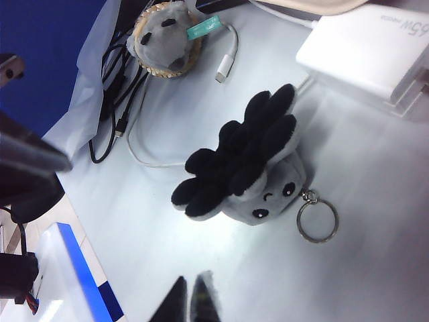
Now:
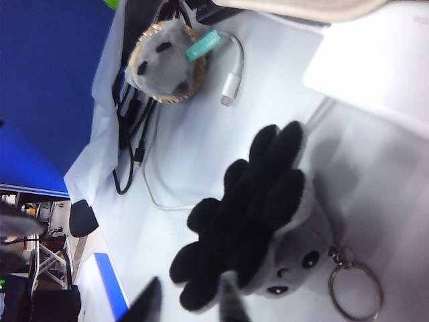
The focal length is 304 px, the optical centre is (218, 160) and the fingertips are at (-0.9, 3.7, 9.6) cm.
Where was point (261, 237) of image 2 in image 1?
[257, 163]
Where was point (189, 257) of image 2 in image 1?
[190, 186]
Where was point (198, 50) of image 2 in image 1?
[198, 31]
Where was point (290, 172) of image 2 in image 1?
[285, 116]
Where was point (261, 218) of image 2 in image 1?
[257, 150]
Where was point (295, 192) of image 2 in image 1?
[289, 127]
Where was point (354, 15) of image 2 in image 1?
[340, 10]
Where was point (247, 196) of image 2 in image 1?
[242, 143]
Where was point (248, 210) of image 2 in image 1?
[245, 150]
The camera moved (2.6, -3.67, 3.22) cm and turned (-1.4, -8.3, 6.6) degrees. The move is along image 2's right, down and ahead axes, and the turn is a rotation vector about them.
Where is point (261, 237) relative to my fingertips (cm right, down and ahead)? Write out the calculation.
Match in image 1: (257, 163)
Lens distortion: small
With the camera's turn undone = (257, 163) rotated by (1.4, 8.3, -6.6) degrees = (303, 148)
Shift in y = 148 − 237 = -89 px
Pixels from centre = 148 − 160 = -12 px
Depth = (focal length × move down − pixels from centre × move ahead) ÷ shift = (304 × (-3.67) − (-12) × 3.22) ÷ (-89) = (-1115.68 − (-38.64)) ÷ (-89) = -1077.04 ÷ (-89) = 12.1 cm
Right of the camera = (x − centre x) × depth ÷ focal length = (261 − 218) × 12.1 ÷ 304 = 1.7 cm
Down from the camera = (y − centre y) × depth ÷ focal length = (237 − 160) × 12.1 ÷ 304 = 3.1 cm
Offset = (right, down, depth) − fingertips = (1.7, 3.1, 12.1) − (-0.9, 3.7, 9.6) = (2.6, -0.6, 2.5) cm
Between the fingers? no
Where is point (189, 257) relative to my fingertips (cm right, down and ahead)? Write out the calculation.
Match in image 1: (190, 186)
Lens distortion: small
With the camera's turn undone = (190, 186) rotated by (1.4, 8.3, -6.6) degrees = (237, 179)
Shift in y = 179 − 257 = -78 px
Pixels from centre = 179 − 160 = 19 px
Depth = (focal length × move down − pixels from centre × move ahead) ÷ shift = (304 × (-3.67) − 19 × 3.22) ÷ (-78) = (-1115.68 − 61.18) ÷ (-78) = -1176.86 ÷ (-78) = 15.1 cm
Right of the camera = (x − centre x) × depth ÷ focal length = (189 − 218) × 15.1 ÷ 304 = -1.4 cm
Down from the camera = (y − centre y) × depth ÷ focal length = (257 − 160) × 15.1 ÷ 304 = 4.8 cm
Offset = (right, down, depth) − fingertips = (-1.4, 4.8, 15.1) − (-0.9, 3.7, 9.6) = (-0.5, 1.1, 5.5) cm
Between the fingers? no
